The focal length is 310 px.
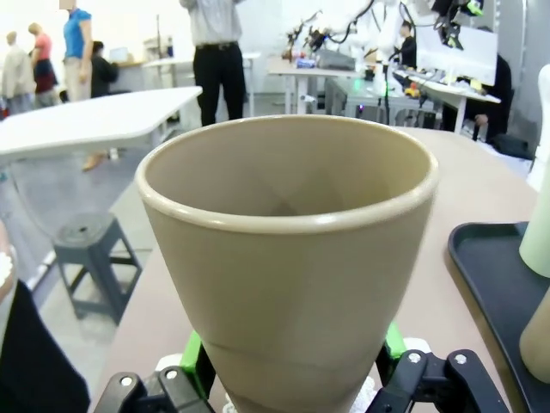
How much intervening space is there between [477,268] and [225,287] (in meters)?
0.298

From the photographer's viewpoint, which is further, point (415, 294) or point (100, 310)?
point (100, 310)

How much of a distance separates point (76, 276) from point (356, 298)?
1.561 m

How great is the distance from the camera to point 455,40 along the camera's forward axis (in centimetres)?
50.5

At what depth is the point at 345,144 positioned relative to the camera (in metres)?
0.107

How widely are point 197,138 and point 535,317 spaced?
0.866 feet

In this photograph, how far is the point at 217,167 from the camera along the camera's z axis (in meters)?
0.110

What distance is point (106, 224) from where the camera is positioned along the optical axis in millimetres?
1152

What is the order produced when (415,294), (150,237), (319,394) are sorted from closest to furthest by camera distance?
(319,394)
(415,294)
(150,237)

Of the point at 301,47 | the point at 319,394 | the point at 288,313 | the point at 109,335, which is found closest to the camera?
the point at 288,313

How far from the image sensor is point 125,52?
131.02 inches

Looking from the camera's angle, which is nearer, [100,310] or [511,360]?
[511,360]

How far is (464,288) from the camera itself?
9.65 inches

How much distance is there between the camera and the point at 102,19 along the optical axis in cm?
321.4

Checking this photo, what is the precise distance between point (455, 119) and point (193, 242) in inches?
102.00

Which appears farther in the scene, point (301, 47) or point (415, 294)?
point (301, 47)

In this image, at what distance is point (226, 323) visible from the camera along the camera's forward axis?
0.068m

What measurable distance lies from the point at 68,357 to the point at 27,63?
3.584 m

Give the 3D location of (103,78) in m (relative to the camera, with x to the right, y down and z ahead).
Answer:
(-1.903, -1.486, 2.921)

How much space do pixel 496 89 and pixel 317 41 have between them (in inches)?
56.80

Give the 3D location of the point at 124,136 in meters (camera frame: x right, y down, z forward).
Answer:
(-0.369, -0.186, 0.698)

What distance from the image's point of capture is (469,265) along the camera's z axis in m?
0.269

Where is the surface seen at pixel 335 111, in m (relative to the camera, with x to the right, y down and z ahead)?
(0.501, -0.821, 2.444)
